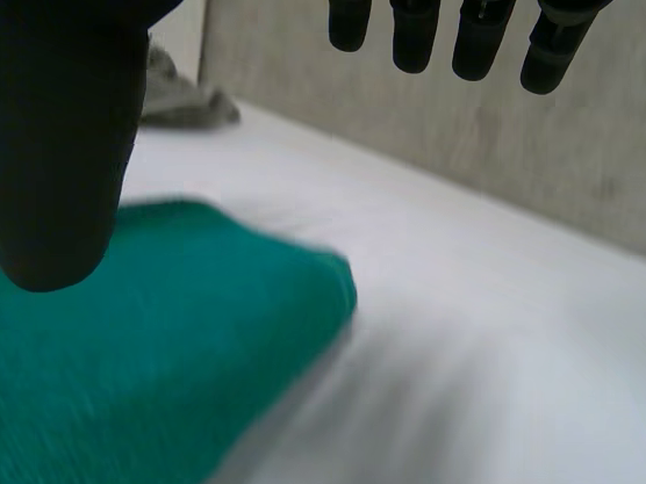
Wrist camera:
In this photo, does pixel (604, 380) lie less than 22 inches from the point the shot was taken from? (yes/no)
yes
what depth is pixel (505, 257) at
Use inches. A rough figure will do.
Approximately 19 inches.
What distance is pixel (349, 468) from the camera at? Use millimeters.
209 millimeters.
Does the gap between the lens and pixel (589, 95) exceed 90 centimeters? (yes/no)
no
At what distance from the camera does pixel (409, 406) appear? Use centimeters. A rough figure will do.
It's roughly 25 centimeters from the lens.
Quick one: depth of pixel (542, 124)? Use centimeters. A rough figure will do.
It's 62 centimeters away.
